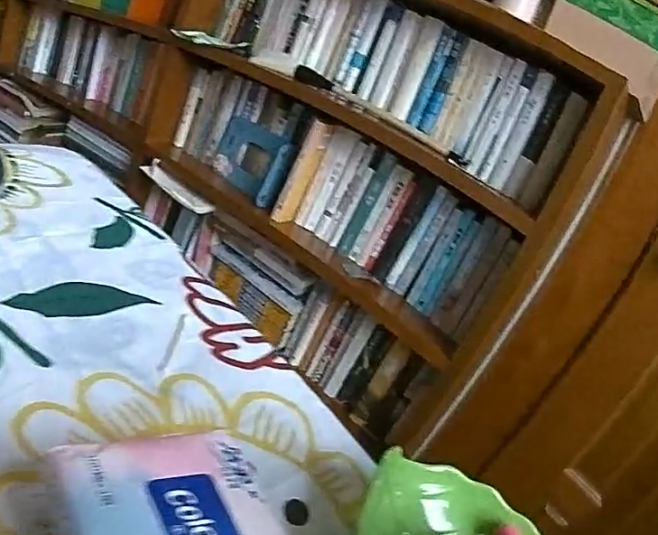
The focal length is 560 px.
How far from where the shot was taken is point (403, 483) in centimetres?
28.8

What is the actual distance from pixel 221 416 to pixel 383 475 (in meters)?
0.105

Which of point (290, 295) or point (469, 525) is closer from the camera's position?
point (469, 525)

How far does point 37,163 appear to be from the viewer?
0.490 meters

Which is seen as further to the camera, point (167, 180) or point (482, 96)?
point (167, 180)

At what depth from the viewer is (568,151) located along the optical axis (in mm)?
806

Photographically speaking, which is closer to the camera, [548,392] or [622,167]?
[622,167]

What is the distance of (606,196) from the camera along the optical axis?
90.9 centimetres

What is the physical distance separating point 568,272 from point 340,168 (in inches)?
17.68

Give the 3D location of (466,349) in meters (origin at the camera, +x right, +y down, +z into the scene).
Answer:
(0.213, 0.115, 0.835)

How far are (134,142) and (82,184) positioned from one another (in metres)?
0.731

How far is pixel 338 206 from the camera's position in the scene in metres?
1.025

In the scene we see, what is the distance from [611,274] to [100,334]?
0.878m

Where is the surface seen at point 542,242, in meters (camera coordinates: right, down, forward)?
(0.307, -0.048, 0.761)

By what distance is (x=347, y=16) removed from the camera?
96.8 centimetres

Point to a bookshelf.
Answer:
(354, 139)

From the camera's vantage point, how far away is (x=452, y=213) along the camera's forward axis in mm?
918

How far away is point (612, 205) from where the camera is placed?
2.963ft
